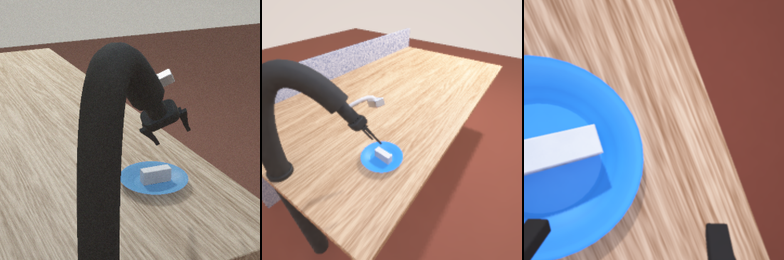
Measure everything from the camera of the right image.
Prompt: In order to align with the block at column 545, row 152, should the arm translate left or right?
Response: Left.

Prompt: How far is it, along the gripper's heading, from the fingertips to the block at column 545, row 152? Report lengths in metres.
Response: Roughly 0.086 meters.

